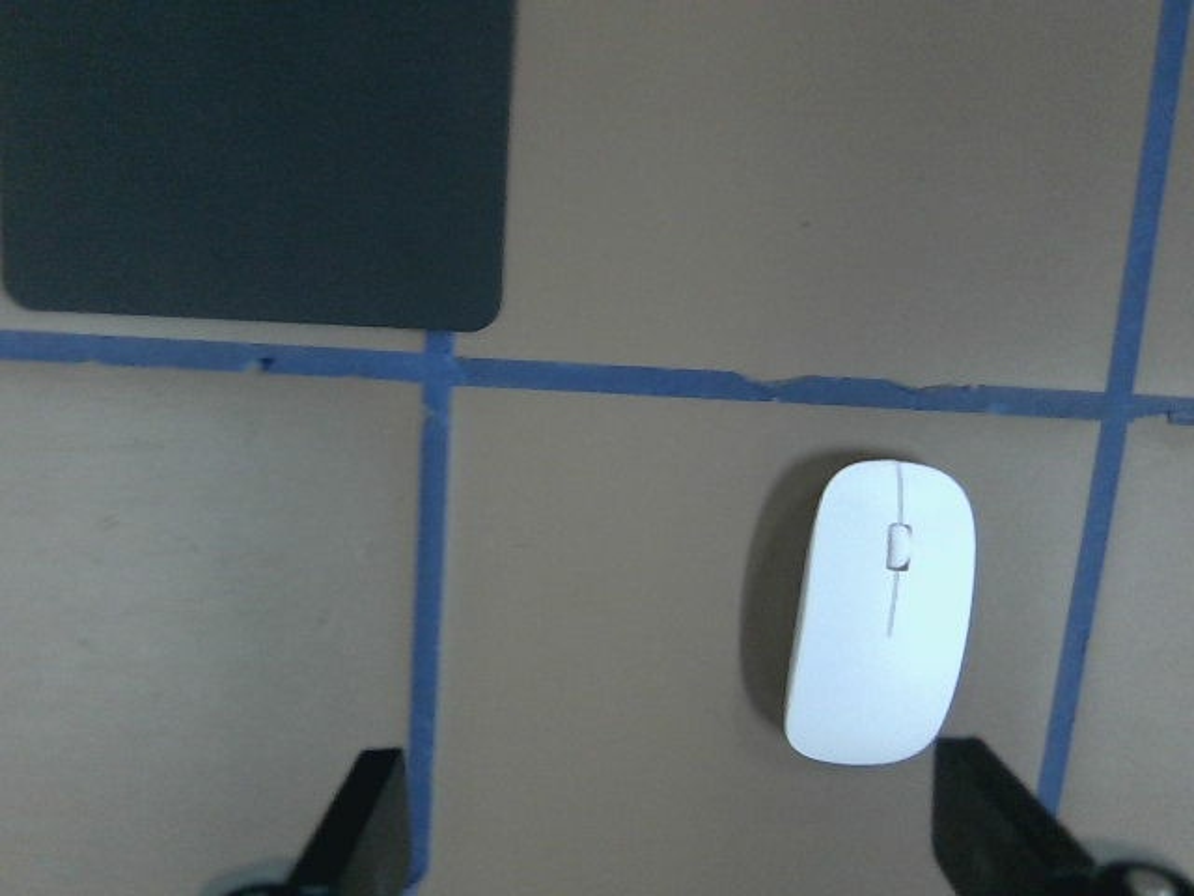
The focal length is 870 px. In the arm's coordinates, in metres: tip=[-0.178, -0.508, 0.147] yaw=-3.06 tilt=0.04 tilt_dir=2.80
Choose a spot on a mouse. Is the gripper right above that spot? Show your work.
Mouse: pixel (888, 568)
Going straight down, the gripper lands at: (620, 560)
Gap right in the image ≈ 0.086 m
Gap up in the image ≈ 0.001 m
Image right, in the arm's axes = (cos(yaw), sin(yaw)) = (cos(-3.06), sin(-3.06)) = (-0.997, -0.082)
Image up, in the arm's axes = (-sin(yaw), cos(yaw)) = (0.082, -0.997)
Move = gap right · image right + gap up · image up = 0.086 · (-0.997, -0.082) + 0.001 · (0.082, -0.997) = (-0.086, -0.008) m
New position = tip + move = (-0.178, -0.508) + (-0.086, -0.008) = (-0.264, -0.516) m
Distance to move = √((-0.086)² + (-0.008)²) = 0.086 m
Lined up (within 0.02 m)? 0.086 ≥ 0.02, so no
